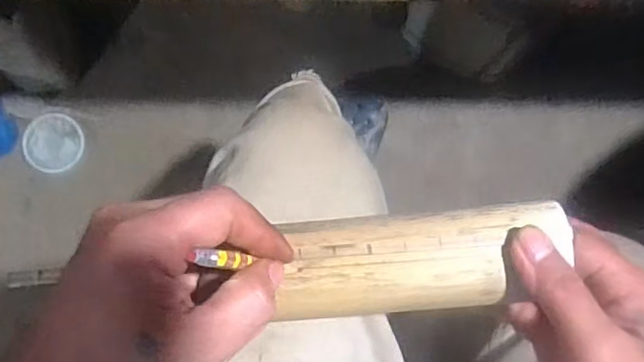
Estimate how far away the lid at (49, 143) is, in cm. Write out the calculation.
Endpoints: (20, 143), (86, 143)
Physical span ≈ 9.7 cm
Span in the image = 86 - 20 = 66 px
Focal length ≈ 600 px
Distance from the camera = focal length · physical span / span in the image = 600 · 9.7 / 66 = 88.2 cm
